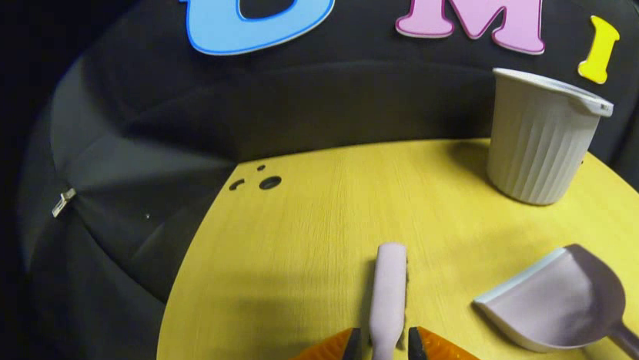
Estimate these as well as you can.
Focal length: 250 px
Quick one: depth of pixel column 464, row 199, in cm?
32.1
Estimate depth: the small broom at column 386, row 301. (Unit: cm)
15.8
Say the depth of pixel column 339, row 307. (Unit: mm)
230
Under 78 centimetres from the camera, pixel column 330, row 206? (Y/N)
Y
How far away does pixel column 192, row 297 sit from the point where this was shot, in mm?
277
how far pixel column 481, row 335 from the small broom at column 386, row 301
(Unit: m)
0.122
